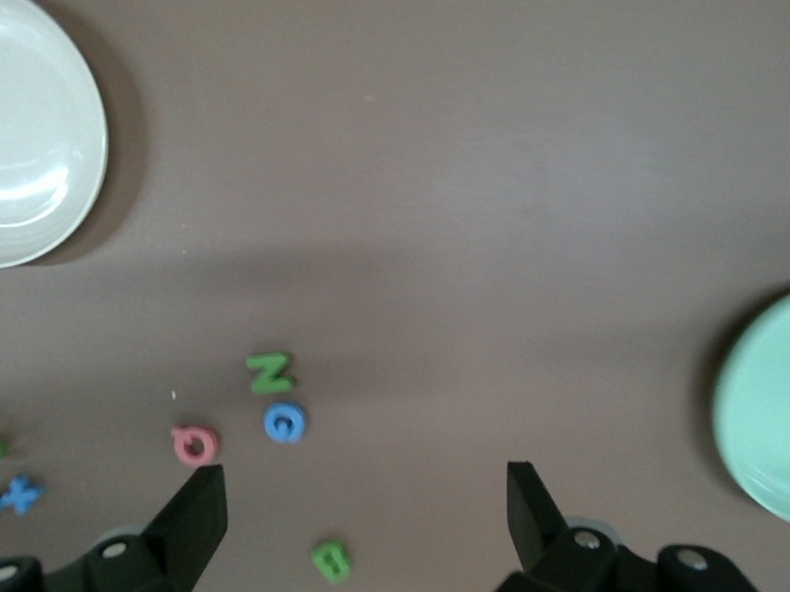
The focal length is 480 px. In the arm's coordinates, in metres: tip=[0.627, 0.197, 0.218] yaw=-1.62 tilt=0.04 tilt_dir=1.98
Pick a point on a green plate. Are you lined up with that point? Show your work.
Green plate: pixel (753, 389)
Going straight down, the gripper lands at: (390, 338)
Offset right in the picture ≈ 0.287 m
Offset up in the picture ≈ -0.044 m
Picture right, in the arm's axes = (cos(yaw), sin(yaw)) = (cos(-1.62), sin(-1.62)) = (-0.049, -0.999)
Picture up, in the arm's axes = (-sin(yaw), cos(yaw)) = (0.999, -0.049)
Move = offset right × picture right + offset up × picture up = 0.287 × (-0.049, -0.999) + (-0.044) × (0.999, -0.049) = (-0.058, -0.285) m
Target = tip + move = (0.627, 0.197) + (-0.058, -0.285) = (0.569, -0.088) m
Length of the move = √((-0.058)² + (-0.285)²) = 0.291 m
Lined up (within 0.02 m)? 0.291 ≥ 0.02, so no
